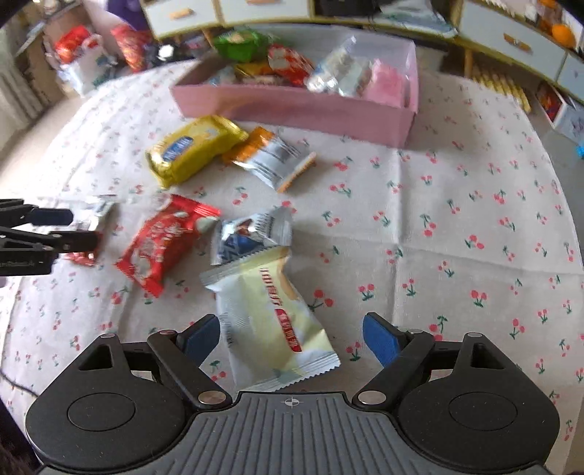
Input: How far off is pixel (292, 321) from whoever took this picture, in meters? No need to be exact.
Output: 0.15 meters or so.
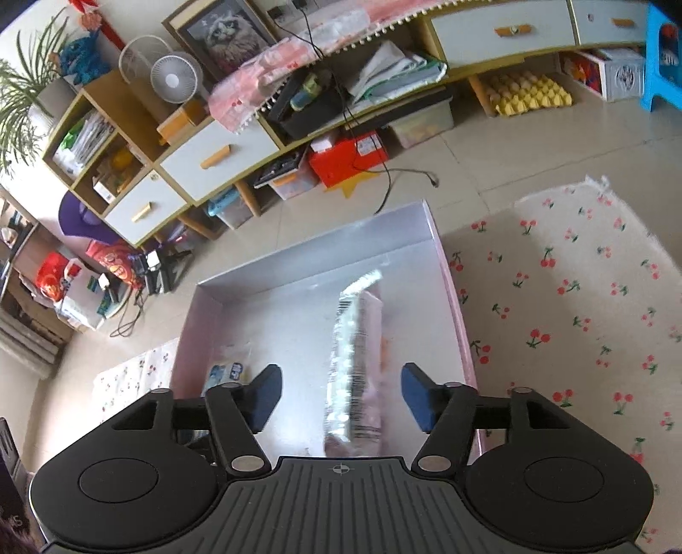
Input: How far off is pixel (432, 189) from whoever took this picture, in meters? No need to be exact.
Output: 0.78 meters or so.
